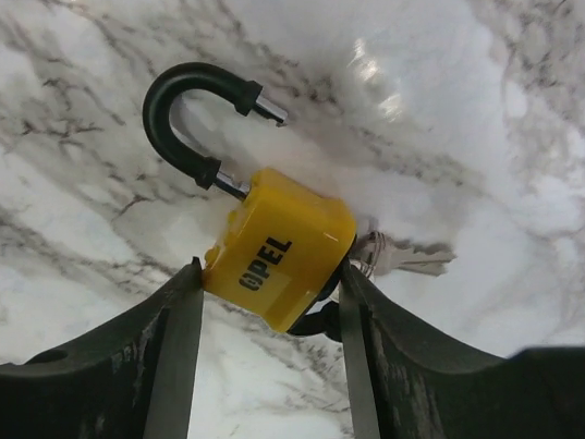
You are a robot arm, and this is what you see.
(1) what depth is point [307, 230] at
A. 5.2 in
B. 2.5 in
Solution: A.
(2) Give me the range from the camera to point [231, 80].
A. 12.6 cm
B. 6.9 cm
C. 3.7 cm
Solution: A.
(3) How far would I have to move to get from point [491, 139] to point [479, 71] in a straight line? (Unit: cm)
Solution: 2.5 cm
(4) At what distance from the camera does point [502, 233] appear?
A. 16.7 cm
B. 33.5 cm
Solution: A.
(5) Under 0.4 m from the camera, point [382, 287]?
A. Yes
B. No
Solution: A.
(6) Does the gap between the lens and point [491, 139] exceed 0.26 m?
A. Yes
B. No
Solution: B.
